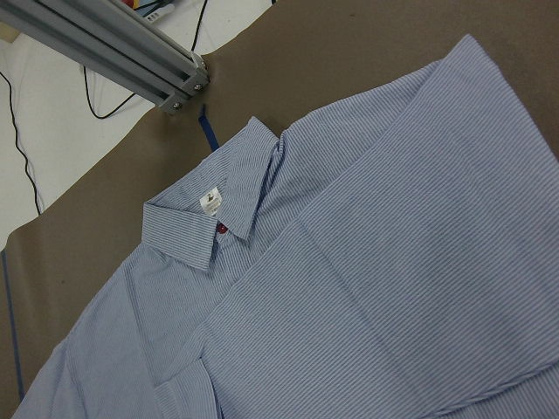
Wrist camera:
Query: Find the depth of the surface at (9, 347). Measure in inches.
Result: about 21.7 inches
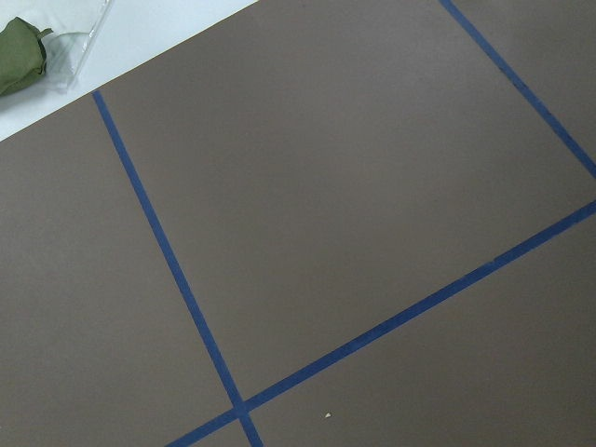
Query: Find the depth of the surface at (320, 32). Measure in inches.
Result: about 19.4 inches
